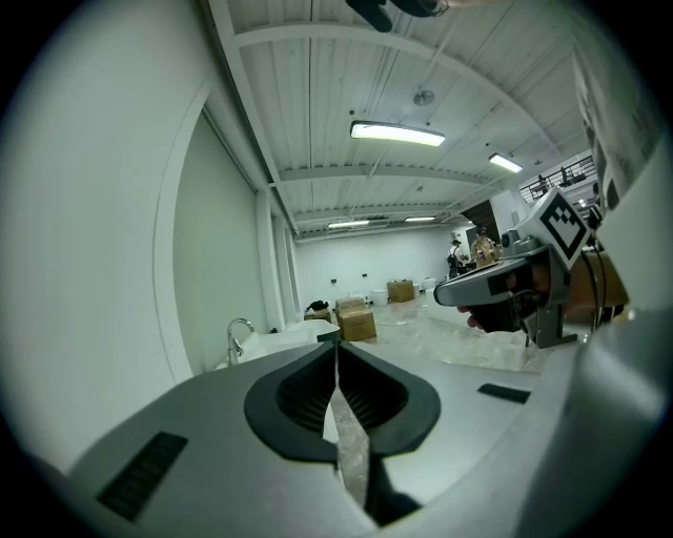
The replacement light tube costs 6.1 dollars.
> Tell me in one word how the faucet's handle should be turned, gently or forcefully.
Gently
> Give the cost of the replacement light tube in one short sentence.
The replacement light tube costs 6.1 dollars.
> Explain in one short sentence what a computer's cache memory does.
Cache memory keeps frequently used data close to the processor for faster access.
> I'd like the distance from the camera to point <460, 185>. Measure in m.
3.35 m.
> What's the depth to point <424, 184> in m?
3.30 m.
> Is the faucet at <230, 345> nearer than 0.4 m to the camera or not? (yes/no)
No.
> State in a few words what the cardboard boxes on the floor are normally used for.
Storing and shipping items
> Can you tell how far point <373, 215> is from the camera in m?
4.76 m.
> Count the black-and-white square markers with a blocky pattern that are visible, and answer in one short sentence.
There is one black-and-white square marker.
